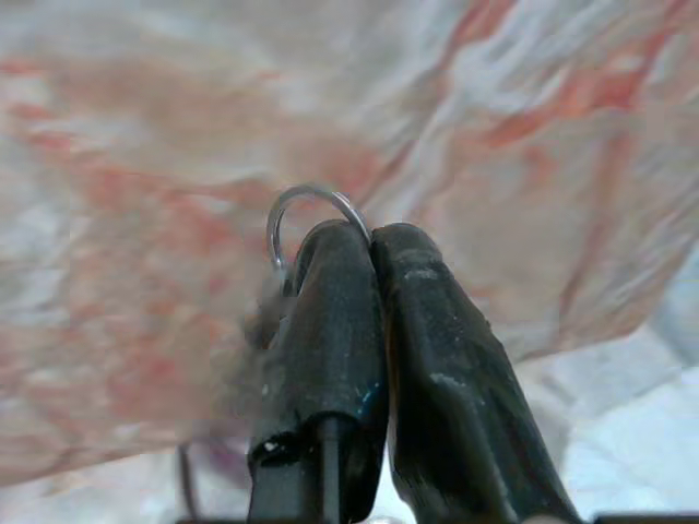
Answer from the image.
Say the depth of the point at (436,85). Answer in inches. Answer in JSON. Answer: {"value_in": 11}
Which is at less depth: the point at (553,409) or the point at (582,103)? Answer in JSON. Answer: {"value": "point at (582,103)"}
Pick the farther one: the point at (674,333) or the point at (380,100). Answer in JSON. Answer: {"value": "point at (674,333)"}
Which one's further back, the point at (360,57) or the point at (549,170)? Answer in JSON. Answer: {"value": "point at (549,170)"}
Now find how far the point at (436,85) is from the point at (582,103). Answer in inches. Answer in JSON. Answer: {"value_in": 5}
